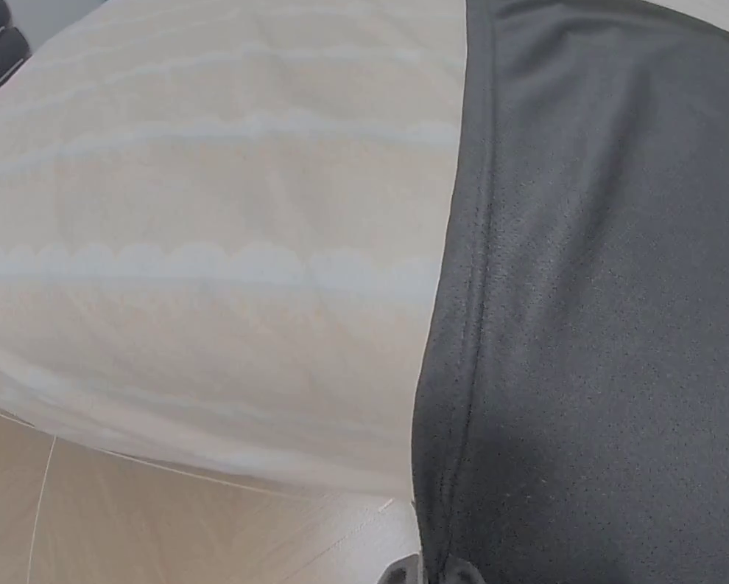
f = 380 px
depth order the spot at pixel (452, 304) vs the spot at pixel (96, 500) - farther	spot at pixel (96, 500)
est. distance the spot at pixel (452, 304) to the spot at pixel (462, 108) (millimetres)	101
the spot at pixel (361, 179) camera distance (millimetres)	152
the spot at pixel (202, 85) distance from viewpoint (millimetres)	212
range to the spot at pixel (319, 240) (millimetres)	141
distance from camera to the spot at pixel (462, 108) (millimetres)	168
